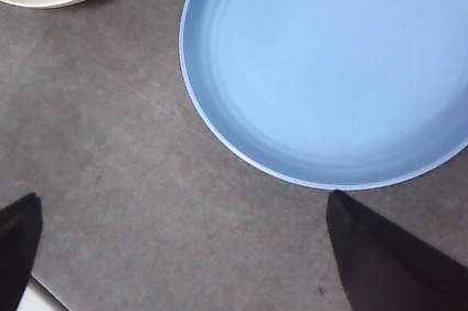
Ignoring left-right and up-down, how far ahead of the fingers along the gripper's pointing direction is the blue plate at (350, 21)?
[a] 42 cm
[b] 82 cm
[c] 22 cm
c
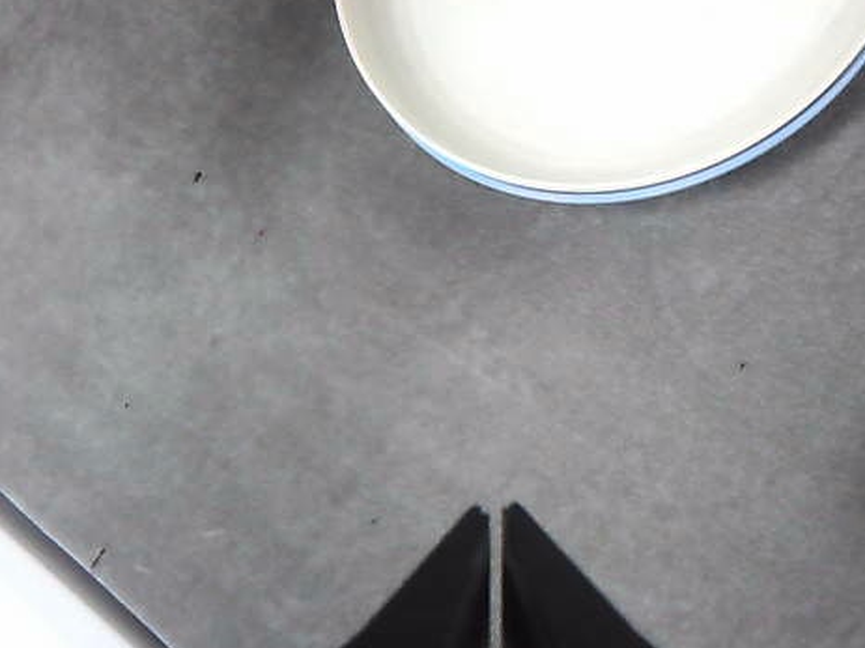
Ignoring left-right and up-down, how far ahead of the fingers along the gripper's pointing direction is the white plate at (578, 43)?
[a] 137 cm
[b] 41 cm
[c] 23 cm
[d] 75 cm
c
